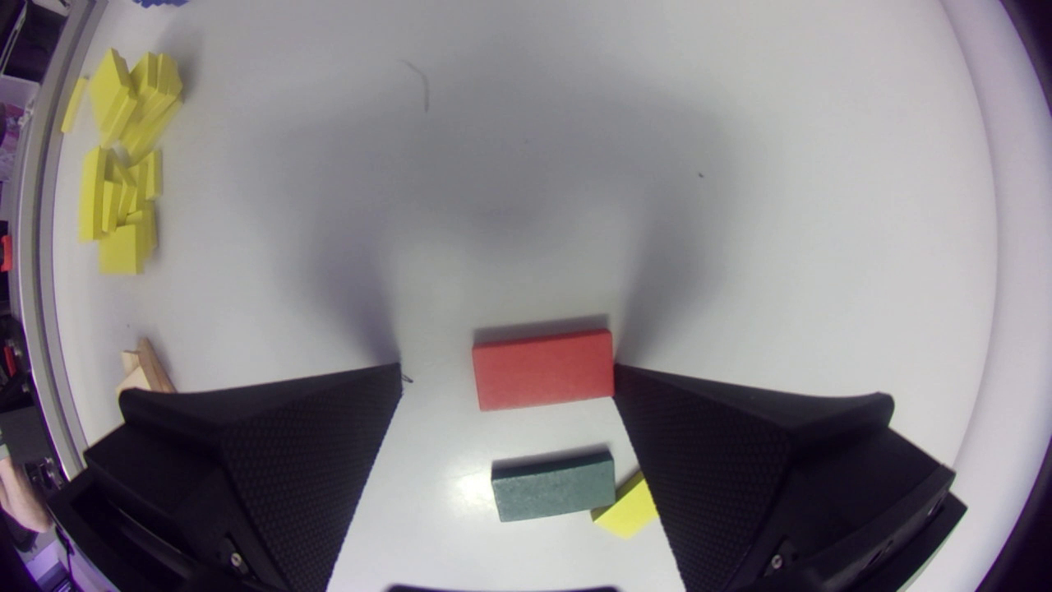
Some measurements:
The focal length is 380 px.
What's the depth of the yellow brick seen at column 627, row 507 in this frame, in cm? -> 11.2 cm, roughly.
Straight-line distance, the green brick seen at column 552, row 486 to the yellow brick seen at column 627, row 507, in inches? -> About 1.2 in apart.
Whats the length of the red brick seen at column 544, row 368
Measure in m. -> It's 0.040 m long.
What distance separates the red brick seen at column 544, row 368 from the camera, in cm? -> About 10.5 cm.
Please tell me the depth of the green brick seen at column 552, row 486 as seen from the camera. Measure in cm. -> Roughly 11.0 cm.
